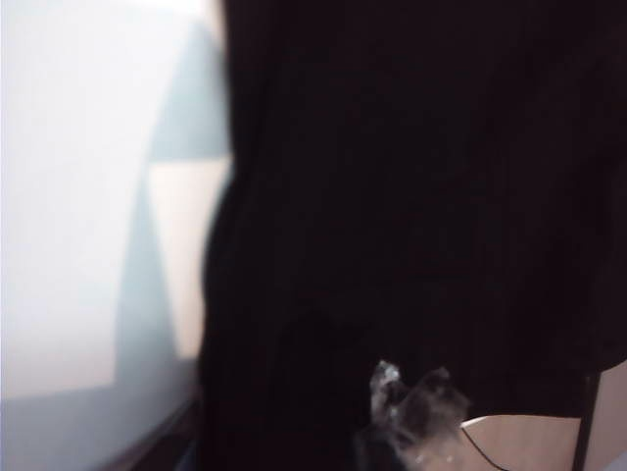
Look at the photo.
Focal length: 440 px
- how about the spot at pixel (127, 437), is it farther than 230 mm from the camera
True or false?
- false
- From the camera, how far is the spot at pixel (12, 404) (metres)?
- About 0.081 m from the camera.
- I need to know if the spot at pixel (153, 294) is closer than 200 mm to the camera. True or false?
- true
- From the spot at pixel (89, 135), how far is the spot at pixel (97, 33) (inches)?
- Looks like 0.7 in.
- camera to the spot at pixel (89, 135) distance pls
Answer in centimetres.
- Approximately 8.0 cm.
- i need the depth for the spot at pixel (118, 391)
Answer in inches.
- The camera is 3.6 in from the spot at pixel (118, 391).
